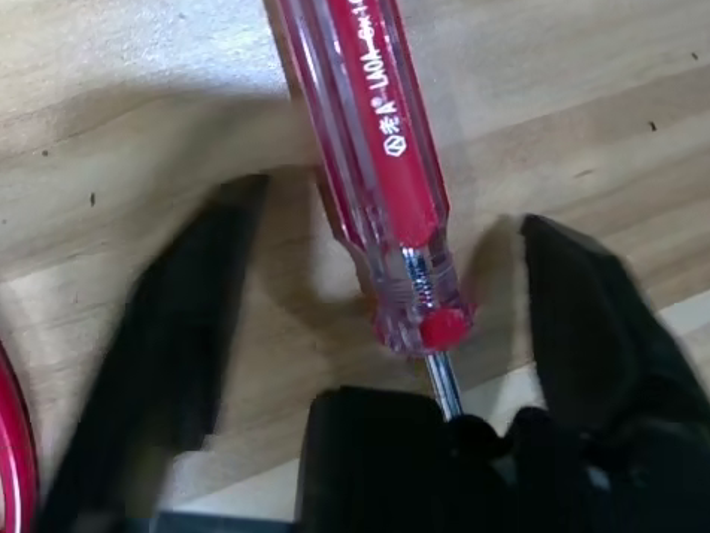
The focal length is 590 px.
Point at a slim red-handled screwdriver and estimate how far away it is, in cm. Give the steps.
Location: (364, 124)
Opposite edges: (327, 184), (436, 154)
Span in the image = sqrt((436 - 327)^2 + (184 - 154)^2) = 113 px
Actual span ≈ 2.2 cm
Depth = focal length * actual span / span in the image = 590 * 2.2 / 113 = 11.5 cm
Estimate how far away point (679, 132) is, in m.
0.144
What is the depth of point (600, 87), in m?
0.139
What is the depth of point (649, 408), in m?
0.078
